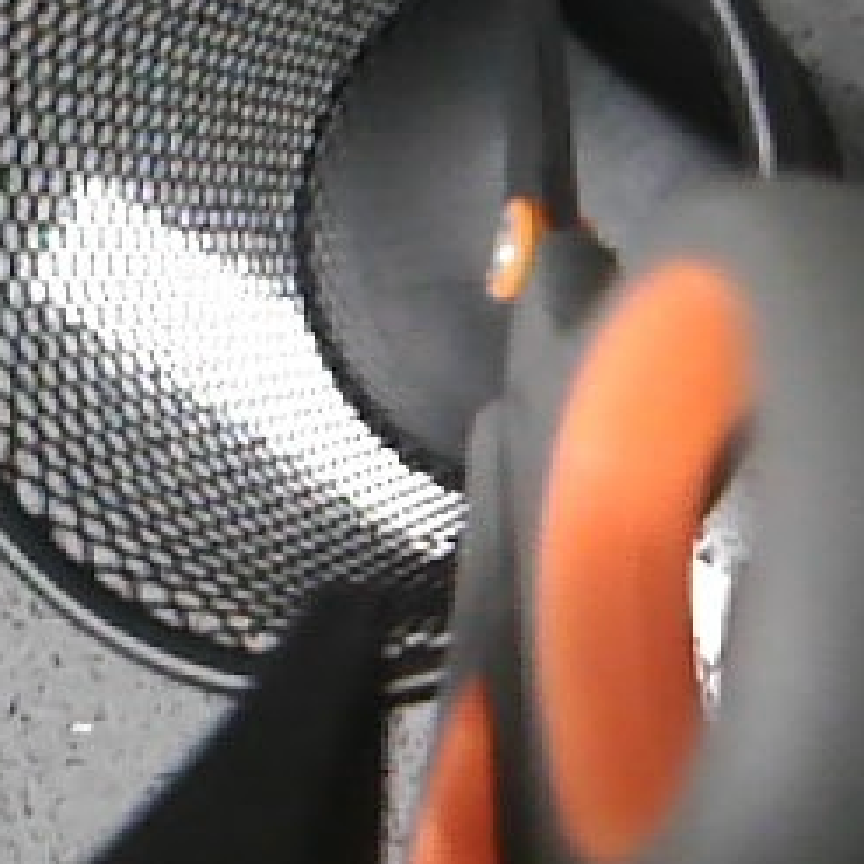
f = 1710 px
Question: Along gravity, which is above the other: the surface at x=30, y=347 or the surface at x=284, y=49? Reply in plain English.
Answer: The surface at x=30, y=347 is higher.

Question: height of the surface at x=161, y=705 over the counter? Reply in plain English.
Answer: It's 0.0 cm up.

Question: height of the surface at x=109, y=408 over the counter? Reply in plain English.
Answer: It's 4.8 cm up.

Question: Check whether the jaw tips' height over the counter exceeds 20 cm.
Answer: no

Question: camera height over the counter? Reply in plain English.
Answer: It's 24.5 cm up.

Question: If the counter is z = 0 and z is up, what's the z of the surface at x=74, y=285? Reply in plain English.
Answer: It's 5.0 cm up.

